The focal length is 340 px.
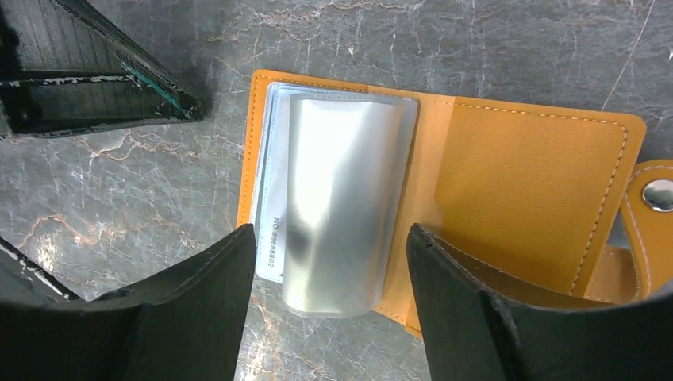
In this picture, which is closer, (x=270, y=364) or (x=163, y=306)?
(x=163, y=306)

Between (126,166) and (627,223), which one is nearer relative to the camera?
(627,223)

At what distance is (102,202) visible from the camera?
0.760ft

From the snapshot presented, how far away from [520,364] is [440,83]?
0.380ft

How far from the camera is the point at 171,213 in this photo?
0.690ft

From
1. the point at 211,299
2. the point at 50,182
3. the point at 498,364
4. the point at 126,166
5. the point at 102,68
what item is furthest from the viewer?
the point at 50,182

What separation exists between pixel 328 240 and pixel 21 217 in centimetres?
27.3

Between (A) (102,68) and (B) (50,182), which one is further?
(B) (50,182)

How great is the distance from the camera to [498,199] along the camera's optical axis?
12.6cm

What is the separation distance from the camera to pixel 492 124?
0.410ft

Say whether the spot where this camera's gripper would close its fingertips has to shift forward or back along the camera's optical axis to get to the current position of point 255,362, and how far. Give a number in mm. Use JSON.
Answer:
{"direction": "forward", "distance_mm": 51}

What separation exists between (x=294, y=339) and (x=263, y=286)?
34mm

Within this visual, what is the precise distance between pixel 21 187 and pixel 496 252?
33.1 centimetres

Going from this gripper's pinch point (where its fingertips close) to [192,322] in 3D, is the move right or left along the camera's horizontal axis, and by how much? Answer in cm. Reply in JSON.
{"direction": "left", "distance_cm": 3.3}

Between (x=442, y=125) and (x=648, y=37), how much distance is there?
75mm

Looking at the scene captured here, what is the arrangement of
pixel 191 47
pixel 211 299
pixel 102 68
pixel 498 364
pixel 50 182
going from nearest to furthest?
1. pixel 498 364
2. pixel 211 299
3. pixel 102 68
4. pixel 191 47
5. pixel 50 182

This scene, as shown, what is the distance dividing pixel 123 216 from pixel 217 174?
8.4 cm

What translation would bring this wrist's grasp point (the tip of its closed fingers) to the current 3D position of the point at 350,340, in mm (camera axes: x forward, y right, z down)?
(27, 10, 60)

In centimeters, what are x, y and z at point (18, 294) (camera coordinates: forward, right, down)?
(28.0, -26.0, 8.5)

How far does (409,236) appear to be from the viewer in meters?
0.142

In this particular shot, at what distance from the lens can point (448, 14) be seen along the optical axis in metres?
0.142

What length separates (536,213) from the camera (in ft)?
0.390

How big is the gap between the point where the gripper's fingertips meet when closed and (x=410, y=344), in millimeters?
70

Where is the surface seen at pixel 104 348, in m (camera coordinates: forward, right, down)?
(0.053, -0.036, 0.025)

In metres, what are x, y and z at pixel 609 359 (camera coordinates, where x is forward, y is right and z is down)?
(0.044, 0.036, 0.022)

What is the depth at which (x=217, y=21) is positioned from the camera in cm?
18.2

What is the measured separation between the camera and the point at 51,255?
0.851ft
